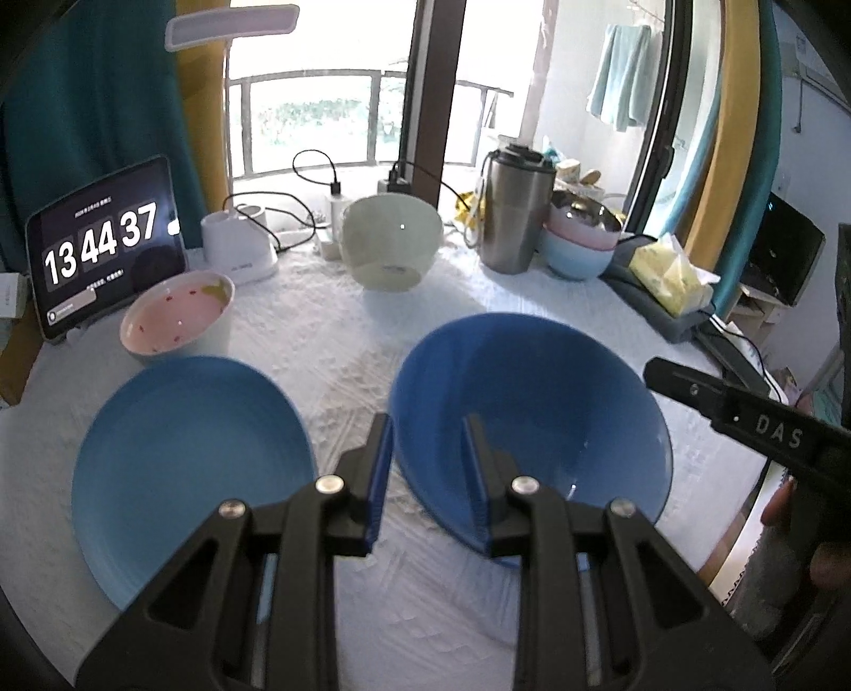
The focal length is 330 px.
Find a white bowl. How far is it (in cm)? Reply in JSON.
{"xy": [391, 238], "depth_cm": 30.6}
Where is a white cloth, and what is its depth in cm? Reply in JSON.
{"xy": [426, 615], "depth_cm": 14.0}
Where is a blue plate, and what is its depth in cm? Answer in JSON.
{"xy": [196, 432], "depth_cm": 19.1}
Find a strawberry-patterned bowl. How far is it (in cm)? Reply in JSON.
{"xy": [181, 318], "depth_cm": 26.3}
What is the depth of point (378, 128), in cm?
166.5
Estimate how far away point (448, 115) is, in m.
0.488
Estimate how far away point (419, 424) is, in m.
0.176
